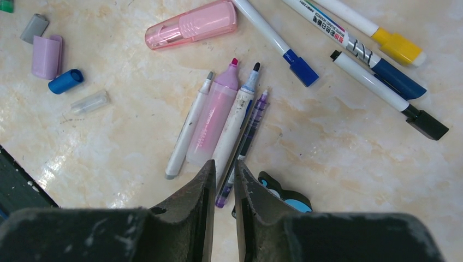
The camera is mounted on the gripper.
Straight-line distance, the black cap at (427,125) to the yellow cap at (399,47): 0.064 m.
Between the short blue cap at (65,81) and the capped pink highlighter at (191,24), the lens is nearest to the capped pink highlighter.
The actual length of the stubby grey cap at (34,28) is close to 0.032 m.
